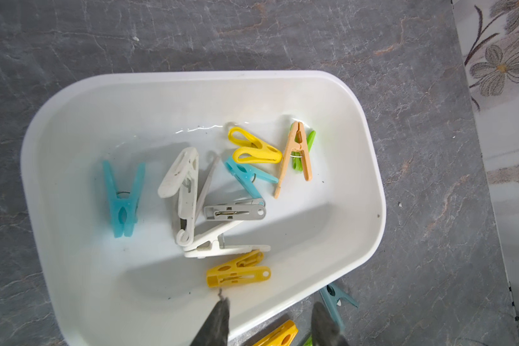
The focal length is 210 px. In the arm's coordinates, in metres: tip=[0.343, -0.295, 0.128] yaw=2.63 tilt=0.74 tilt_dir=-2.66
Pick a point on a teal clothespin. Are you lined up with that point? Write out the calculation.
Teal clothespin: at (124, 206)
Spot straight below the gripper: (215, 266)
Error right in the picture ~ -0.071 m
Error up in the picture ~ 0.047 m
Picture right, in the arm's axes = (cos(yaw), sin(yaw)) = (cos(2.63), sin(2.63)) = (-0.872, 0.490)
Picture up, in the arm's axes = (-sin(yaw), cos(yaw)) = (-0.490, -0.872)
Move = error right * picture right + error up * picture up = -0.071 * (-0.872, 0.490) + 0.047 * (-0.490, -0.872) = (0.039, -0.076) m
Target = tip + move = (0.343, -0.295) + (0.039, -0.076) = (0.382, -0.371) m
Distance to move = sqrt(0.039**2 + (-0.076)**2) = 0.085 m
Lined up (within 0.02 m)? 0.085 >= 0.02, so no
